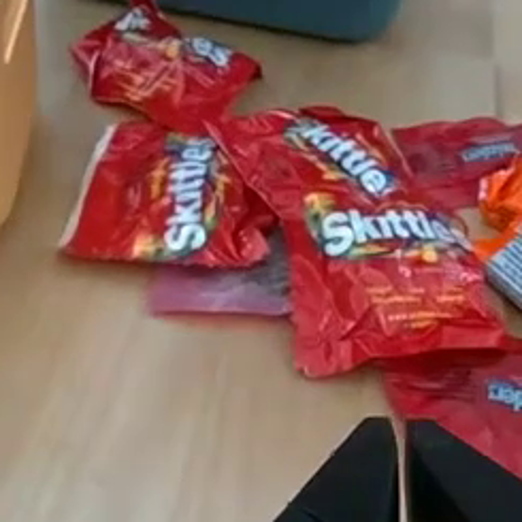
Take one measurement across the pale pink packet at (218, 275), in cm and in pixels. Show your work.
Actual span ≈ 4.4 cm
Endpoints: (154, 275), (286, 275)
Apparent span = 286 - 154 = 132 px
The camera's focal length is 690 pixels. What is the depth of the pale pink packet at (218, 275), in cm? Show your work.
Depth = focal length × actual span / apparent span = 690 × 4.4 / 132 = 23.0 cm
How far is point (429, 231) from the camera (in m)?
0.235
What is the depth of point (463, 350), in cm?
21.8
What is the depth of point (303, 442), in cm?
20.3
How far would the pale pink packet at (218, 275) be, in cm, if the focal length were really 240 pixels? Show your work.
Depth = focal length × actual span / apparent span = 240 × 4.4 / 132 = 8.0 cm
